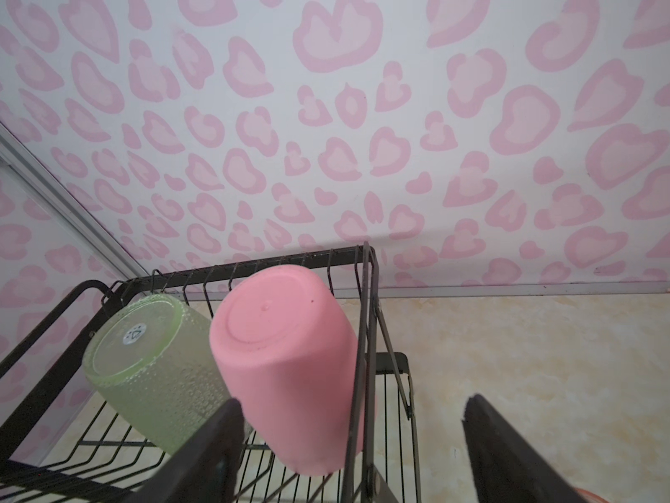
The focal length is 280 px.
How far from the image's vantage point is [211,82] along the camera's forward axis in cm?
37.9

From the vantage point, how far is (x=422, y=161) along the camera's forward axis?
0.37 metres

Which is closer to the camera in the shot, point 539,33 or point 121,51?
point 539,33

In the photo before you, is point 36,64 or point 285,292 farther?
point 36,64

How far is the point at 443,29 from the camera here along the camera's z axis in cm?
28.3

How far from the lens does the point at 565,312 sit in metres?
0.39

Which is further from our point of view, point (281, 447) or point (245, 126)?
point (245, 126)

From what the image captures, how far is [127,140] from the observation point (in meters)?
0.47

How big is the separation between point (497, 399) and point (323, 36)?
0.45 m

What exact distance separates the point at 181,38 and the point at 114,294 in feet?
0.95

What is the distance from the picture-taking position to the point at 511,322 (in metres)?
0.40

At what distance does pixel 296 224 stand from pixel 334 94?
0.696ft

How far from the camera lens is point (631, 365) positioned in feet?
1.04

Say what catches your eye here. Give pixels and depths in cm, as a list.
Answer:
- smooth opaque pink cup [290, 374]: 12.2 cm

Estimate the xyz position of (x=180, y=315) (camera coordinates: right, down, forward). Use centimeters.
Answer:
(-9.0, 3.5, 17.0)

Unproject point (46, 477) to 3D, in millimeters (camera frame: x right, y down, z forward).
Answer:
(-219, 161, 225)

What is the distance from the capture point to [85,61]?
1.319 feet

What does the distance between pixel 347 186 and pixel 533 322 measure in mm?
329
